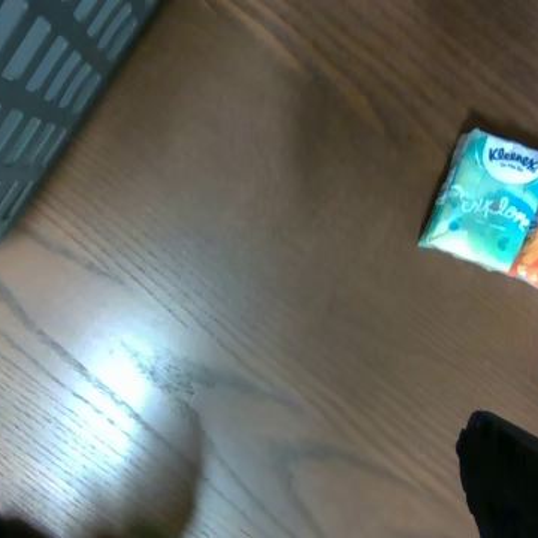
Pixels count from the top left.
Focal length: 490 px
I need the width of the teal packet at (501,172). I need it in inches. 2.1 inches
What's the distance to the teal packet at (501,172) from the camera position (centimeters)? 28.1 centimeters
